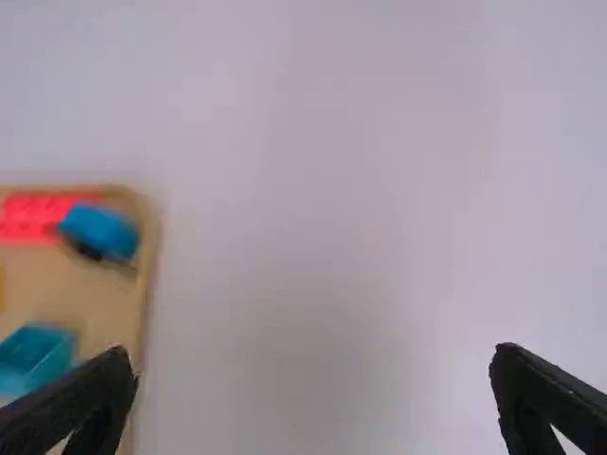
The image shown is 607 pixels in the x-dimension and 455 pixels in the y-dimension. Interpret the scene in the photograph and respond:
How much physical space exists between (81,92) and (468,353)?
330mm

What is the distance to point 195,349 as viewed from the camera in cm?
22.4

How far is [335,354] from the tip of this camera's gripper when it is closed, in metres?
0.127

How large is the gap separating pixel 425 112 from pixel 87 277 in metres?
0.250

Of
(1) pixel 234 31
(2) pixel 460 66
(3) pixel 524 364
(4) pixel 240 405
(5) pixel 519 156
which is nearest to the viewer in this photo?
(3) pixel 524 364

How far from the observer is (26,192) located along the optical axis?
25.4 centimetres

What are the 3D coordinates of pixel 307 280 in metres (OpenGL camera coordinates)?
(-0.002, -0.030, -0.229)

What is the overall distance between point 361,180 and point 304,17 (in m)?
0.143

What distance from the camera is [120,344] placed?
0.225 metres

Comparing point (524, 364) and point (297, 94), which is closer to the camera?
point (524, 364)

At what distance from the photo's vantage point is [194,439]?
0.689ft

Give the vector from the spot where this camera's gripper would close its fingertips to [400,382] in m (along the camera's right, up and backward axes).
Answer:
(0.050, -0.051, -0.113)

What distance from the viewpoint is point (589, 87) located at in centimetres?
24.5

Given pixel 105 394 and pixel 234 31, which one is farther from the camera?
pixel 234 31

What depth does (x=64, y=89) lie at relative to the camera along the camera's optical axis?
287 mm

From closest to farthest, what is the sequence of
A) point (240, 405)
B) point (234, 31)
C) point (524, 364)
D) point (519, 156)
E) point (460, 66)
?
point (524, 364) < point (240, 405) < point (519, 156) < point (460, 66) < point (234, 31)

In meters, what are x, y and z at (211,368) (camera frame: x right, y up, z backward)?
(-0.060, -0.082, -0.220)

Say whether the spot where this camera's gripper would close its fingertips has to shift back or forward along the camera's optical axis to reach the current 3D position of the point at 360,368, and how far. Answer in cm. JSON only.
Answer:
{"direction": "forward", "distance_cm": 11.7}

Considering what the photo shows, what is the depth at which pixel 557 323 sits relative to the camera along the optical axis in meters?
0.208

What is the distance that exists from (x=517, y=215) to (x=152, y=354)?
24.0 centimetres

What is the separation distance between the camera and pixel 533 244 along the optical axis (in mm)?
221

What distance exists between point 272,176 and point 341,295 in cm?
9.1

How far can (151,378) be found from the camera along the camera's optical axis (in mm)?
221

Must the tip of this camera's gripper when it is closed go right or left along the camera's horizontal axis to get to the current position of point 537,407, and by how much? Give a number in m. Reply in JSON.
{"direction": "right", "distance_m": 0.046}

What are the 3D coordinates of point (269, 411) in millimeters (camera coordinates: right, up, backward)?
(-24, -103, -210)

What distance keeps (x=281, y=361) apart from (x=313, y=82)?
0.628 ft

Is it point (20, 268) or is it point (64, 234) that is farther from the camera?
point (20, 268)
